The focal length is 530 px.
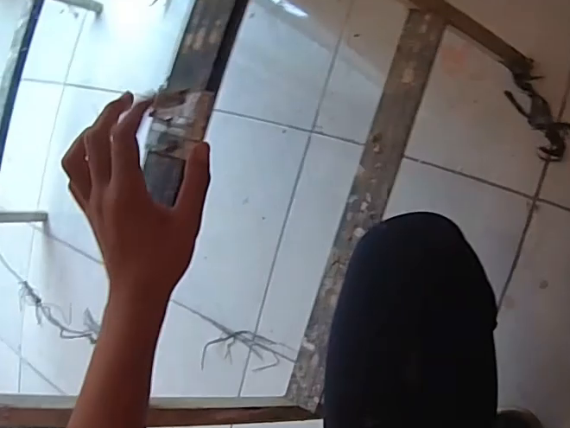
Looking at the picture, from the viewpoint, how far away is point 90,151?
15.88 inches

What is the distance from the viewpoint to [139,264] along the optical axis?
40.0 centimetres

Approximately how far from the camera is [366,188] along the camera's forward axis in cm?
61.3

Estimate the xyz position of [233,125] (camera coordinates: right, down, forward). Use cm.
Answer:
(-9.9, -17.0, 100.7)

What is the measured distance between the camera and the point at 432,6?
580mm

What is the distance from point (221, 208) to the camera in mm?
1016

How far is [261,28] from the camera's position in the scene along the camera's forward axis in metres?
0.984

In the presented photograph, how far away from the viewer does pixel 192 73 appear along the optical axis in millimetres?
436

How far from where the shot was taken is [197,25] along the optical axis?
17.42 inches

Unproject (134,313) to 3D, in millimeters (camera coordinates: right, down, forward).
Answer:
(-120, 75, 406)

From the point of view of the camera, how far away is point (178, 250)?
41.2 cm
